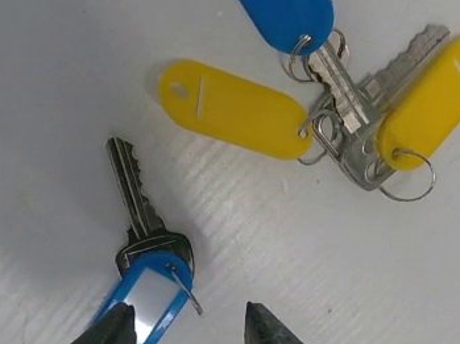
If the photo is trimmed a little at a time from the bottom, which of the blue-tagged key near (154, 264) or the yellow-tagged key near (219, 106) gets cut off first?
the blue-tagged key

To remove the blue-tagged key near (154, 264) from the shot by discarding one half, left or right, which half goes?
left

